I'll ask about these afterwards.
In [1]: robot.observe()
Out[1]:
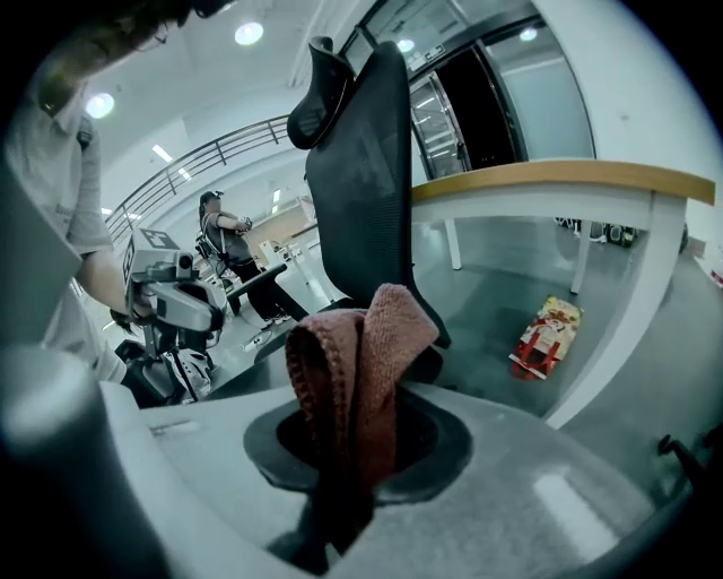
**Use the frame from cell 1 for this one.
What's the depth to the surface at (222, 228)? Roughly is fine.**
It's about 47 inches away.

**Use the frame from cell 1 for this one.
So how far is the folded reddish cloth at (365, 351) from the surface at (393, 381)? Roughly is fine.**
Somewhere around 1 inch.

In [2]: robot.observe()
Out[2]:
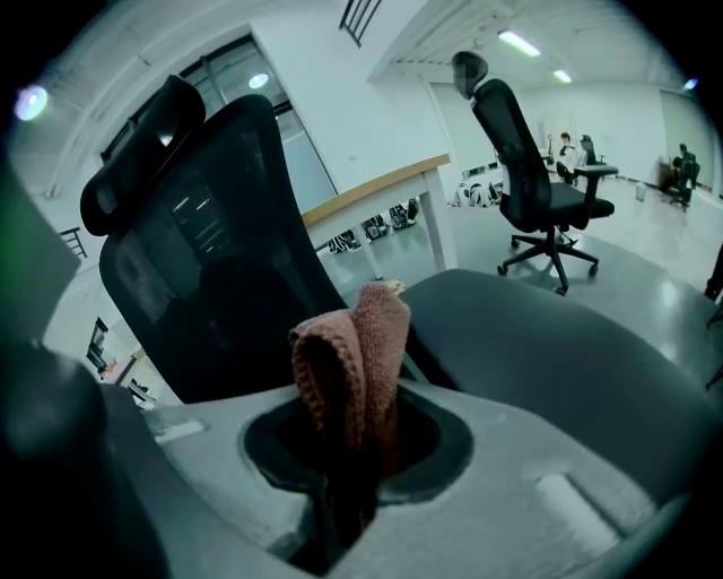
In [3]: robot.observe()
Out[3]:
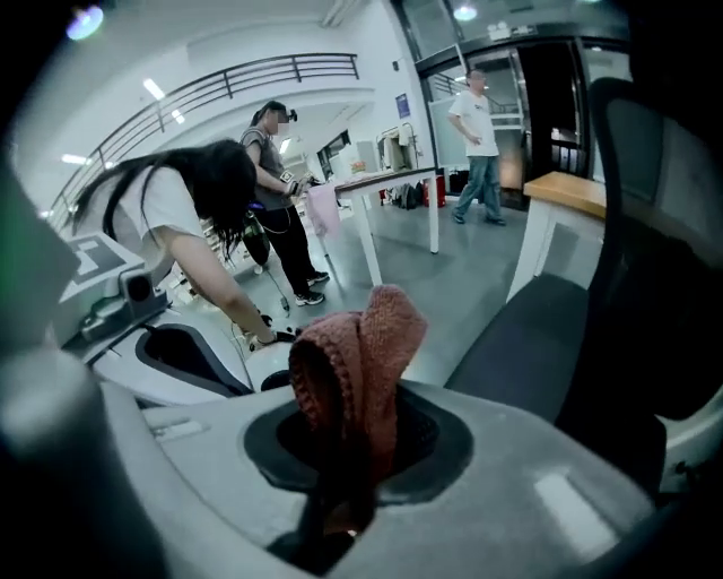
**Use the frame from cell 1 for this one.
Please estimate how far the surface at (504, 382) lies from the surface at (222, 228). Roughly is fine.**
My estimate is 84 inches.

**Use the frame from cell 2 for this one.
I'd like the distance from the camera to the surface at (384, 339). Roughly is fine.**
I'd say 4 inches.

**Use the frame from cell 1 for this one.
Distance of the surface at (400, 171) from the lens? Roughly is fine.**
Roughly 8 inches from the viewpoint.

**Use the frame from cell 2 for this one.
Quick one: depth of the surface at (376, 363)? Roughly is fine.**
3 inches or so.

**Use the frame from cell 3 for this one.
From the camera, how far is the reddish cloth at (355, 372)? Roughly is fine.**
The reddish cloth at (355, 372) sits about 3 inches away.

